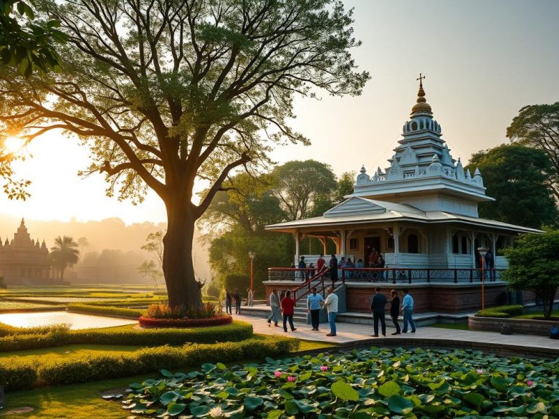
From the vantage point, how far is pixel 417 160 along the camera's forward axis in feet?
108

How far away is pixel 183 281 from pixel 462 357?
10530 millimetres

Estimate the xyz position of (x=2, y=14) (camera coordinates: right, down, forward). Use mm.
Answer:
(-2435, -1716, 4406)

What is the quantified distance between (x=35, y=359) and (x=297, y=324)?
40.0 feet

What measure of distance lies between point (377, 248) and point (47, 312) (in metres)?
18.9

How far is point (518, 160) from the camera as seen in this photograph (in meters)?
43.8

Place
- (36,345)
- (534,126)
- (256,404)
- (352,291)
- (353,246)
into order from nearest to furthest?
(256,404) → (36,345) → (352,291) → (353,246) → (534,126)

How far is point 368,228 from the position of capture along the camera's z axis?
1031 inches

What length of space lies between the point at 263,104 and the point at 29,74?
16588mm

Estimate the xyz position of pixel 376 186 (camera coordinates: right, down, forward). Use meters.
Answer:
(5.93, -1.41, 32.11)

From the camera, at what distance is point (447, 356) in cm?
1225

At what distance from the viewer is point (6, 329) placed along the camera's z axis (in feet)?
55.8

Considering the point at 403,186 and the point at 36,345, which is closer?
the point at 36,345

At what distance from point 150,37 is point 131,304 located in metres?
19.9

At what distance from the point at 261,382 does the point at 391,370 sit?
2.73 m

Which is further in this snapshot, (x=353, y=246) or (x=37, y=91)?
(x=353, y=246)

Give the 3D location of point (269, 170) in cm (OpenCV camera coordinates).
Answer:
(-41, -162, 2159)

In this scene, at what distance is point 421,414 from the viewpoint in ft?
24.0

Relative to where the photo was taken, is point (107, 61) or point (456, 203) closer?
point (107, 61)

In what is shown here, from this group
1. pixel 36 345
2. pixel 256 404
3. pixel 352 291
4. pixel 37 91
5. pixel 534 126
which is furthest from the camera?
pixel 534 126

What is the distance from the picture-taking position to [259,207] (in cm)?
4948

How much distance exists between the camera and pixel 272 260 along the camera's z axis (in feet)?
141

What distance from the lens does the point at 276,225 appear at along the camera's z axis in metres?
28.1
